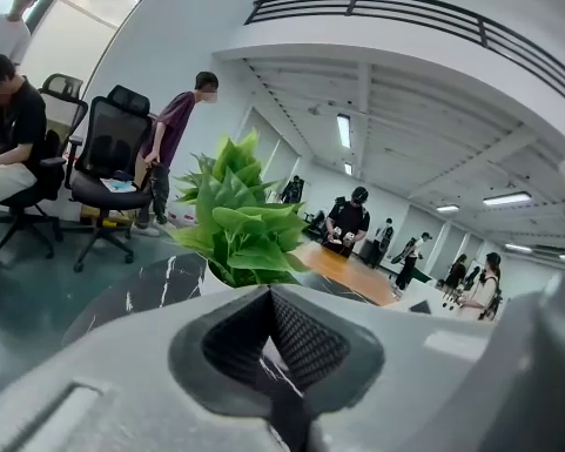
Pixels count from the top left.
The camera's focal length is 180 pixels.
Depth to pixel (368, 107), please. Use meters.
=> 2.0m
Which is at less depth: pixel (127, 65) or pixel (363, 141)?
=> pixel (127, 65)
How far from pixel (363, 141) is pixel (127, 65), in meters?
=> 4.1m
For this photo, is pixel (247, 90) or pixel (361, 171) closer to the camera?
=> pixel (247, 90)
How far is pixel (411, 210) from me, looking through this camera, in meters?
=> 4.6m
